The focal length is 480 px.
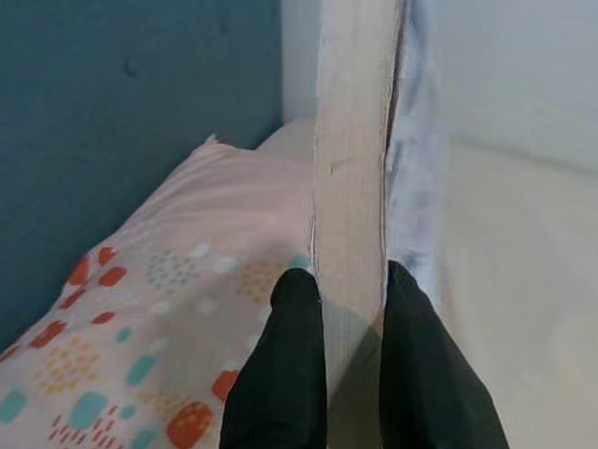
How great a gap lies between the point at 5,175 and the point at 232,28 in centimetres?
46.1

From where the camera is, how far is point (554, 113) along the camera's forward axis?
85.2 cm

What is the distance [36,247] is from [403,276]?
512 millimetres

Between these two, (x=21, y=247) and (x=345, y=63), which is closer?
(x=345, y=63)

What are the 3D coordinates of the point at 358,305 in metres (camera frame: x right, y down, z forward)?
(0.010, 0.013, 0.080)

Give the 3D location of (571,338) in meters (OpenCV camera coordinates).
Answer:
(0.340, 0.142, 0.588)

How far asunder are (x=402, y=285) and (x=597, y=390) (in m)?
0.584

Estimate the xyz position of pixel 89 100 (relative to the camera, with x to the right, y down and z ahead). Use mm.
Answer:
(-229, -136, 530)

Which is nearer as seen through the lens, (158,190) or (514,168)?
(158,190)

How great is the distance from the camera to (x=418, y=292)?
82mm

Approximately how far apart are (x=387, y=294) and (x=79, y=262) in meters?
0.550

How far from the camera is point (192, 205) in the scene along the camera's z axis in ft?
1.882

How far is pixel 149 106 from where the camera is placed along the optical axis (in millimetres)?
627

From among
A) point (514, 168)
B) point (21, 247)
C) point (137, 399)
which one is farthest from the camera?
point (514, 168)

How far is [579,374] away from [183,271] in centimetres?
46.8

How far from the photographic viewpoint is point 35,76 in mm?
459

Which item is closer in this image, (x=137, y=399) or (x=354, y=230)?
(x=354, y=230)

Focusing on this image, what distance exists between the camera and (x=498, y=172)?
0.864 metres

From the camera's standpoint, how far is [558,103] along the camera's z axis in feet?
2.763

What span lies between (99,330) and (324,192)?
41.4cm

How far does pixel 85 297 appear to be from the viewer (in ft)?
1.593

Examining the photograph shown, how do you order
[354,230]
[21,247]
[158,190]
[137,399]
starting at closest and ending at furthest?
1. [354,230]
2. [137,399]
3. [21,247]
4. [158,190]

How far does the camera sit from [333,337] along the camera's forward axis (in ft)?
0.267
